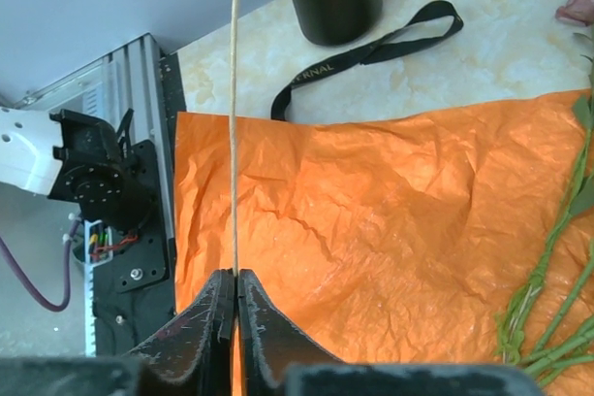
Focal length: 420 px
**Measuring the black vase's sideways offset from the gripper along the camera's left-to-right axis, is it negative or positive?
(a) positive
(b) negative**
(a)

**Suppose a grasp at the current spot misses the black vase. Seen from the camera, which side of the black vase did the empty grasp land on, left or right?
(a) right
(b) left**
(b)

